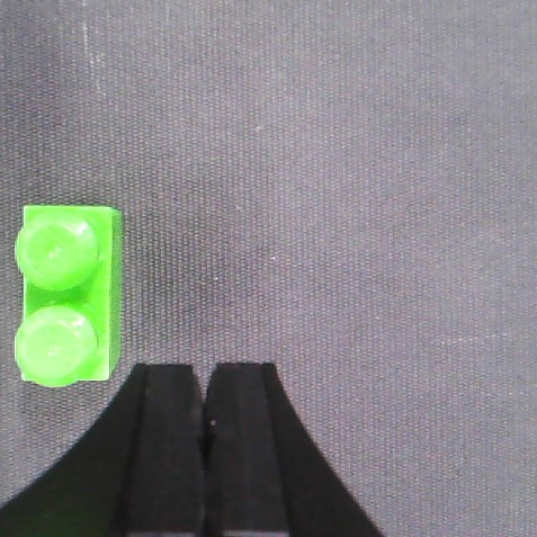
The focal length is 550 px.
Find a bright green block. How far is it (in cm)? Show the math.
Position in the image: (68, 247)
Edge pixels: (67, 384), (69, 206)
Size in the image = sqrt((69 - 67)**2 + (384 - 206)**2) = 178 px
Actual size ~ 5.8 cm
Distance = focal length * actual size / size in the image = 550 * 5.8 / 178 = 17.9 cm
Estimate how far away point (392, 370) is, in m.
0.233
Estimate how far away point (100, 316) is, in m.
0.193
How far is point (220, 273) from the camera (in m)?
0.230
